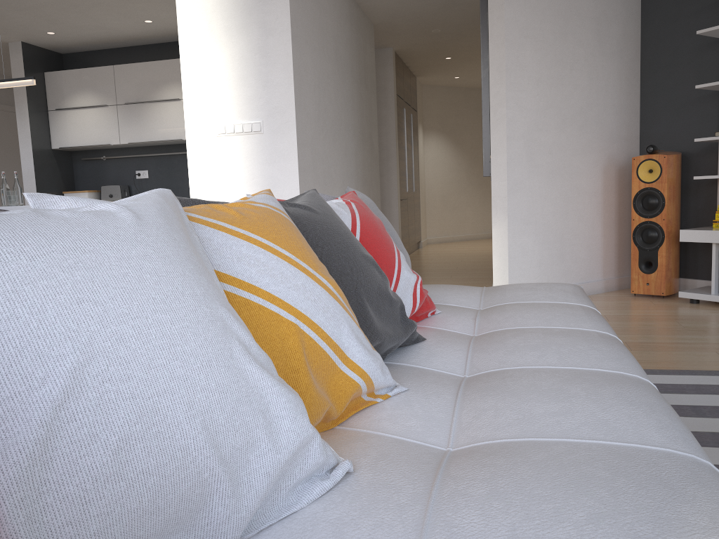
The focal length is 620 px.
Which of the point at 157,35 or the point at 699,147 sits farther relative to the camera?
the point at 157,35

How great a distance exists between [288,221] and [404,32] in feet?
19.4

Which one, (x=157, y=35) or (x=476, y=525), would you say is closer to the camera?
(x=476, y=525)

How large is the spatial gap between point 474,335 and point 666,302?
120 inches

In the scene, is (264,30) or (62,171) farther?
(62,171)

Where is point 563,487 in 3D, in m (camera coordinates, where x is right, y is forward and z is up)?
(0.26, 0.78, -0.27)

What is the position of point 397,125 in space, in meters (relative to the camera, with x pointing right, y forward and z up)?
(0.45, 7.39, 1.71)

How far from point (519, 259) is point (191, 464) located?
389 centimetres

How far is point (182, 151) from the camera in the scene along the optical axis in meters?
6.63

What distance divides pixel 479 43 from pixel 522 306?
5.89 meters

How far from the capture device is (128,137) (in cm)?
640

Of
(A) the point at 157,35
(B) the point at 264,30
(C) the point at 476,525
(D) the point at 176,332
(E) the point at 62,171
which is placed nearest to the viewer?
(D) the point at 176,332

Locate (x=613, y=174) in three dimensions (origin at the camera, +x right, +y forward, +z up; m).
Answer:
(1.93, 4.75, 0.73)

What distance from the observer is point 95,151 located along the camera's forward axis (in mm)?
6863

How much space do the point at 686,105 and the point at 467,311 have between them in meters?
3.49

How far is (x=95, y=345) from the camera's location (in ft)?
1.94

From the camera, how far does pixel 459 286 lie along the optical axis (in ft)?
8.29

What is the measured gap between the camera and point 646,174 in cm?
440

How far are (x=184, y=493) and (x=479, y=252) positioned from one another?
26.1 ft

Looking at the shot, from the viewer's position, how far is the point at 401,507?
0.76 meters

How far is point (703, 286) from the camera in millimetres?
4381

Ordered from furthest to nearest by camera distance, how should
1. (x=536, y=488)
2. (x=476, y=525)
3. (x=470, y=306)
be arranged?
(x=470, y=306) > (x=536, y=488) > (x=476, y=525)

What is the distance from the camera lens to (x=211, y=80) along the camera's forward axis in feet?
12.9
